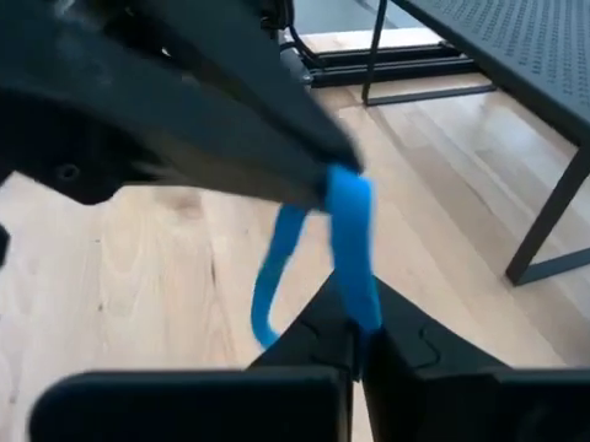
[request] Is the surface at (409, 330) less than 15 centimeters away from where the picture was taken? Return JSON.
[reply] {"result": true}
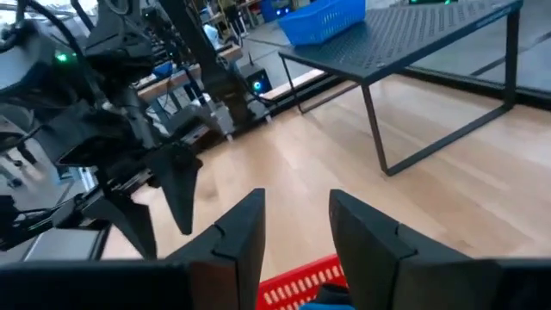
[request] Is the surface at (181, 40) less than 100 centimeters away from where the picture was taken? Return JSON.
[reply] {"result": true}
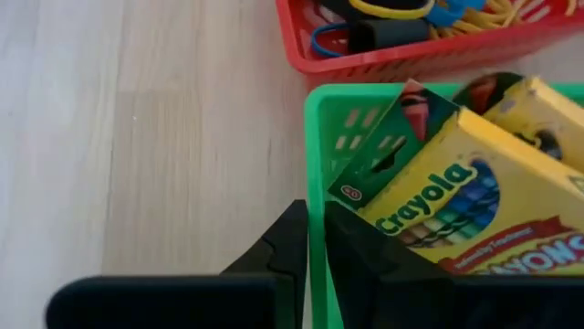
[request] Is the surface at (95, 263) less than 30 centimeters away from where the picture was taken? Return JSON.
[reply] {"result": true}
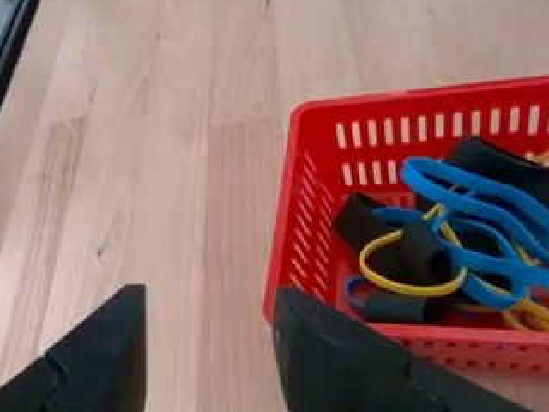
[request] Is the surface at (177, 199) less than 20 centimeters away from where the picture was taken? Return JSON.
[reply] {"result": false}
